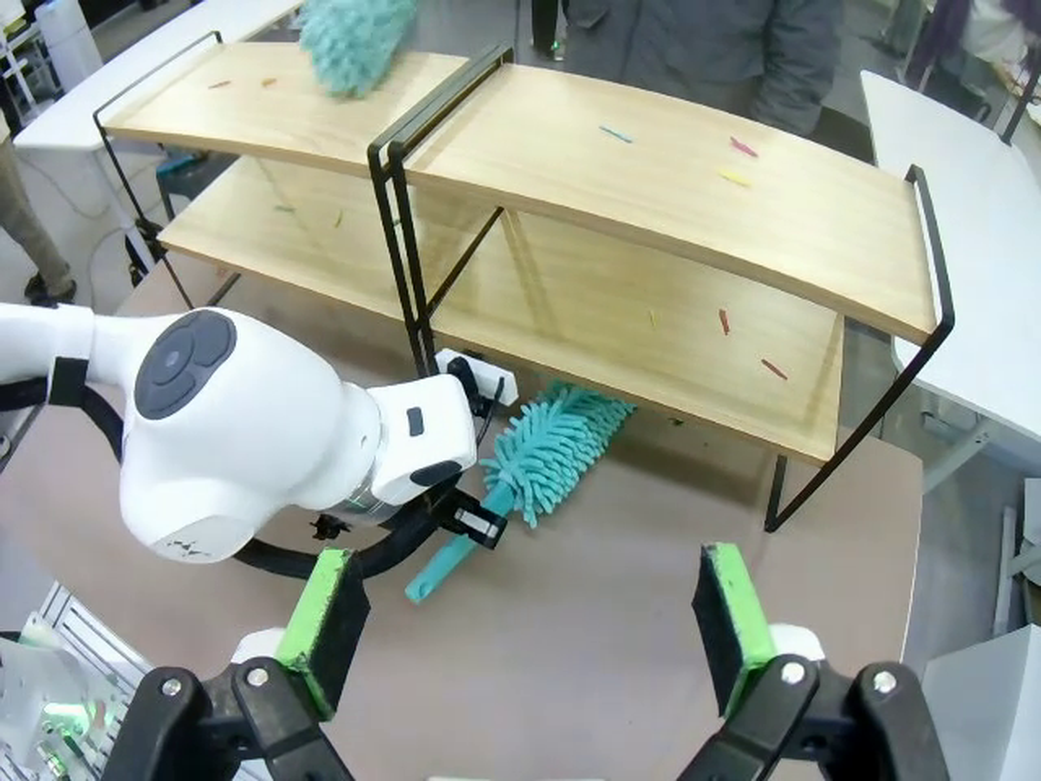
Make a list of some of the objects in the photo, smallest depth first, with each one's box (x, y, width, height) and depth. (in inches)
1. wooden shelf: [106, 44, 829, 299], 14.9 in
2. wooden shelf: [161, 158, 682, 306], 20.7 in
3. white table: [0, 275, 922, 506], 21.2 in
4. white table: [862, 72, 179, 418], 38.4 in
5. white table: [13, 0, 288, 262], 47.6 in

